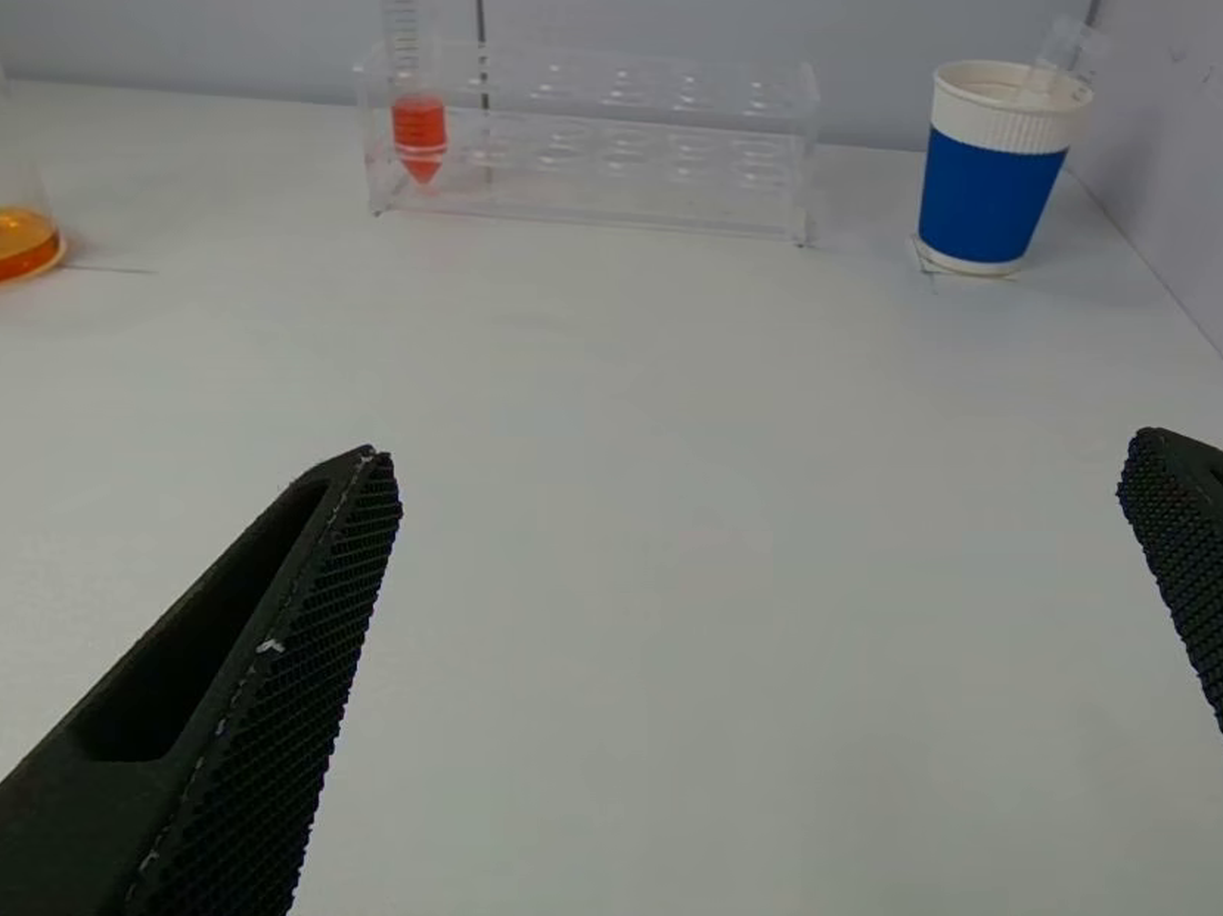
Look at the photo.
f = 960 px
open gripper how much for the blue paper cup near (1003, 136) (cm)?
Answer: 6.3 cm
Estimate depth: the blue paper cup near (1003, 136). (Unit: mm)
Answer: 455 mm
